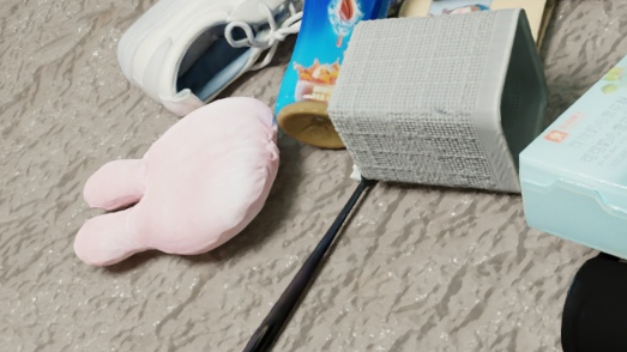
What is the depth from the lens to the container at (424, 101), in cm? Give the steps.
Edges: (328, 101), (546, 101)
Physical span across the line of sight ≈ 13.7 cm
Span in pixels = 546 − 328 = 218 px
Focal length ≈ 1100 px
Depth = focal length × physical span / span in pixels = 1100 × 13.7 / 218 = 69.1 cm
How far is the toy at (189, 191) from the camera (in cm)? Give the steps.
Edges: (74, 252), (277, 130)
Physical span across the line of sight ≈ 16.4 cm
Span in pixels = √((277 − 74)² + (252 − 130)²) = 237 px
Depth = focal length × physical span / span in pixels = 1100 × 16.4 / 237 = 76.1 cm
